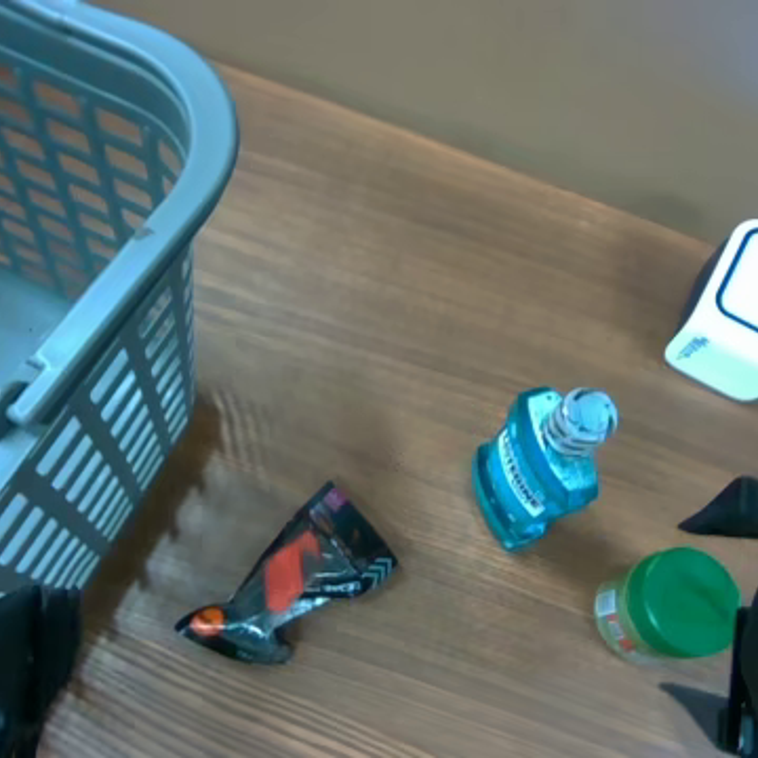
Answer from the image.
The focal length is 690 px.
**If a text caption were centered exactly between the green-lidded jar and the black-red packet @ [327, 561], on which side of the caption would the green-lidded jar be: right or left?**
right

**If the image is given a quarter turn clockwise, would the blue bottle @ [537, 485] end up below or above the green-lidded jar?**
above

**Would a robot be mistaken if it reported that the black-red packet @ [327, 561] appears right of the blue bottle @ [537, 485] in the camera image?**
yes

